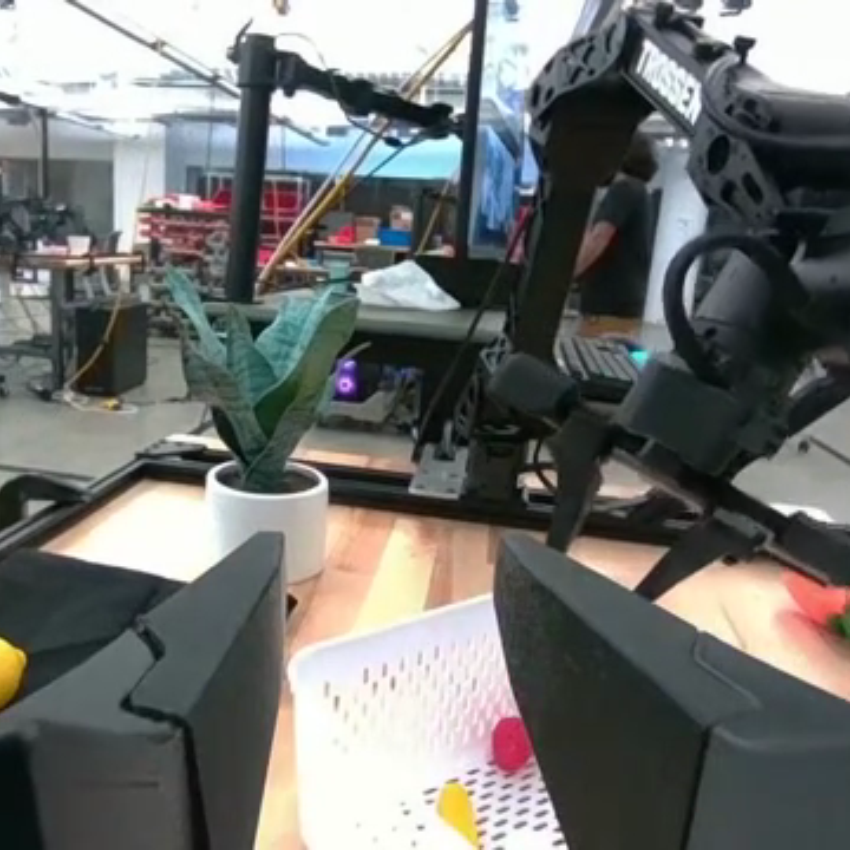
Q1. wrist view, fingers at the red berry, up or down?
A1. Down.

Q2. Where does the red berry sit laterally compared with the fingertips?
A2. Right: 8.5 centimeters.

